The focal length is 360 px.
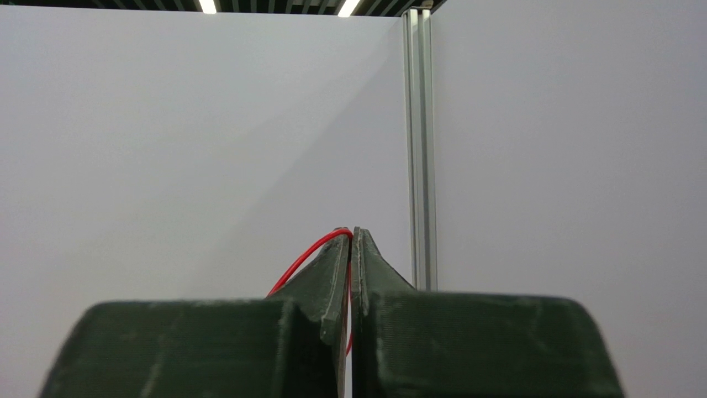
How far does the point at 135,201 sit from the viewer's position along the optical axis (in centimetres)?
47.0

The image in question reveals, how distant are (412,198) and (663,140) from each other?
34.3 cm

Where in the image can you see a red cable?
[303,256]

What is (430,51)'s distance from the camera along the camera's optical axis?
1.695 feet

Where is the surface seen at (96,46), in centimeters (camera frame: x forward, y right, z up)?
(44.9, -32.2, 19.2)

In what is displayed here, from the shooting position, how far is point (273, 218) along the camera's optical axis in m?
0.516

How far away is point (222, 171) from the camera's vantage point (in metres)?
0.494

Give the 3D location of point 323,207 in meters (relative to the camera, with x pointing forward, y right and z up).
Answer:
(0.532, -0.038, -0.014)

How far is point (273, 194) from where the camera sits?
51.3 centimetres

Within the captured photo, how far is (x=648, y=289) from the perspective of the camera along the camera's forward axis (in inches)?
9.72

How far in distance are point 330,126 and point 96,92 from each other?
30.6 cm

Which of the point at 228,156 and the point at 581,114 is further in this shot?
the point at 228,156

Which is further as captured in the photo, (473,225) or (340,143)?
(340,143)

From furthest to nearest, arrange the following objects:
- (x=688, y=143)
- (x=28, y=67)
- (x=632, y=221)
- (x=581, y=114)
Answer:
(x=28, y=67) → (x=581, y=114) → (x=632, y=221) → (x=688, y=143)

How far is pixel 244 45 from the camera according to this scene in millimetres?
487

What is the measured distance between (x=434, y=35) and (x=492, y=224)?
28.2cm

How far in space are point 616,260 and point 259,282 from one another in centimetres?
42.5

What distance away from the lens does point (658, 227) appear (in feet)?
0.779
